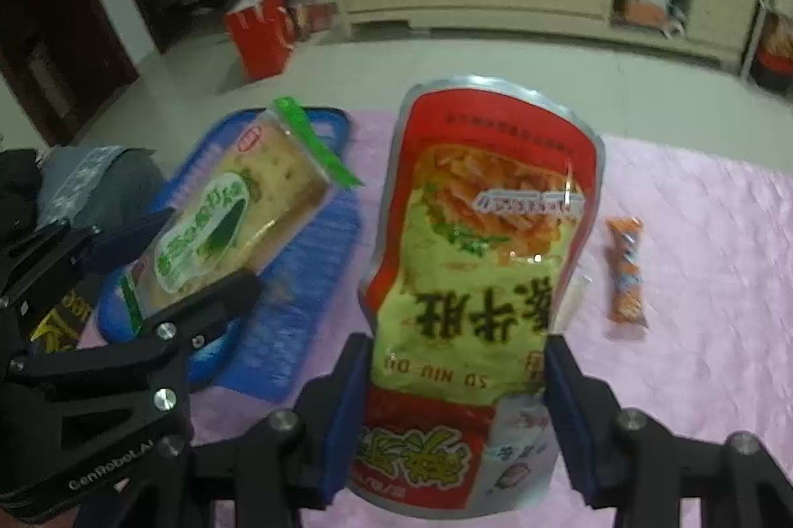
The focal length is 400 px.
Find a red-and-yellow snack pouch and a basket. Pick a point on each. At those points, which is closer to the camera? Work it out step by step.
Red-and-yellow snack pouch: pixel (487, 253), depth ≈ 10.7 cm
Basket: pixel (297, 319), depth ≈ 33.2 cm
Depths: 10.7 < 33.2
Closer: red-and-yellow snack pouch
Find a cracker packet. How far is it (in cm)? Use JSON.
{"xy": [225, 221], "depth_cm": 14.3}
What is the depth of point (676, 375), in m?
0.288
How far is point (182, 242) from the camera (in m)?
0.146
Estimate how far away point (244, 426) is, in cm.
29.5
